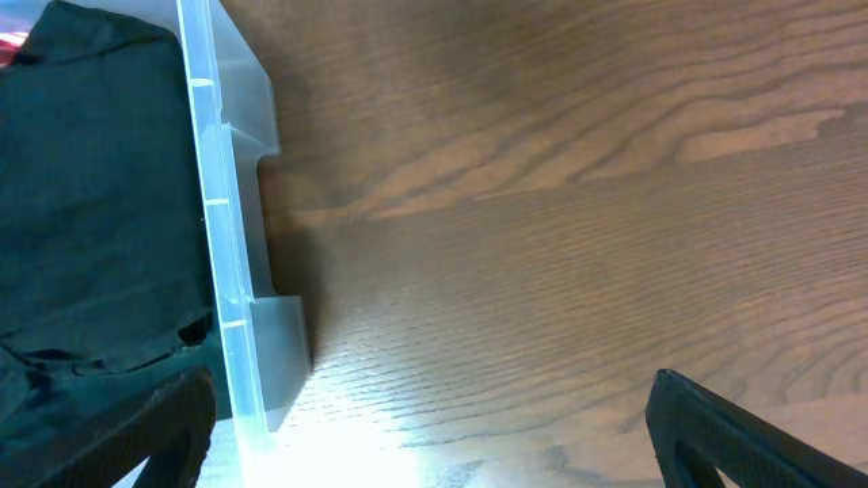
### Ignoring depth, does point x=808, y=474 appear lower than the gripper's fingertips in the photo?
yes

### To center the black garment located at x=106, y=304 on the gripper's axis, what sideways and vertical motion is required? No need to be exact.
left 0.17 m, down 0.06 m

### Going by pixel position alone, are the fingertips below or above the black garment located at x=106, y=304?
below

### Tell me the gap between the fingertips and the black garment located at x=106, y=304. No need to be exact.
approximately 0.22 m

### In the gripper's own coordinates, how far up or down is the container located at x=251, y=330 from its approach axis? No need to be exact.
down 0.04 m

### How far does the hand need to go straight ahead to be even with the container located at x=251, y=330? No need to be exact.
approximately 0.08 m

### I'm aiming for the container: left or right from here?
left

